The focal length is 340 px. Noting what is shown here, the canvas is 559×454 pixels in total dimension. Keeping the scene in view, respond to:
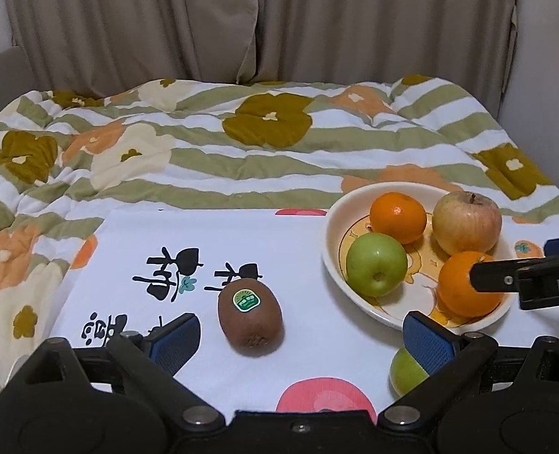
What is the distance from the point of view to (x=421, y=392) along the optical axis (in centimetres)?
6.6

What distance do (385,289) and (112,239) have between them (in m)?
0.306

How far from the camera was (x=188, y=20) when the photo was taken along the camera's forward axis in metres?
1.075

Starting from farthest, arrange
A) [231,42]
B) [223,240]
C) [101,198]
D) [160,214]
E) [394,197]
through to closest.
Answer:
1. [231,42]
2. [101,198]
3. [160,214]
4. [223,240]
5. [394,197]

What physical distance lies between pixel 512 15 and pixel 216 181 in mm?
1281

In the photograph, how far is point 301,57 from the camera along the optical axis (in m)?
1.209

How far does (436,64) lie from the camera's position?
3.893ft

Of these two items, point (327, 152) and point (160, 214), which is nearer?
point (160, 214)

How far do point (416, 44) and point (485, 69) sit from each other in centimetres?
32.6

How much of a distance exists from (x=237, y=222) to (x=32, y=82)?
5.064 feet

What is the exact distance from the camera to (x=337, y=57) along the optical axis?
122.2 cm

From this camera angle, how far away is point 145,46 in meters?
1.152

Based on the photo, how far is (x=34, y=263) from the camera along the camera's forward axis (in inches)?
23.64

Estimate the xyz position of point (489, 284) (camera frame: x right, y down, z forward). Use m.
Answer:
(0.129, 0.035, 0.180)

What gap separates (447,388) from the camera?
2.59 inches

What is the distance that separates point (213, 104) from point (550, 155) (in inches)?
46.79

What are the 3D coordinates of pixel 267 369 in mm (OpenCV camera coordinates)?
(-10, 112, 251)

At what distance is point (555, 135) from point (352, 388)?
3.870 feet

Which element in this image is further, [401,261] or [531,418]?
[401,261]

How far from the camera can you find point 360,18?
109.9 cm

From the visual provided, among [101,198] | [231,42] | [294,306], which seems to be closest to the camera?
[294,306]

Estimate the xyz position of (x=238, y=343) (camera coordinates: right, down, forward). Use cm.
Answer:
(-3.3, 8.9, 25.1)

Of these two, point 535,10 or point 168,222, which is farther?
point 535,10
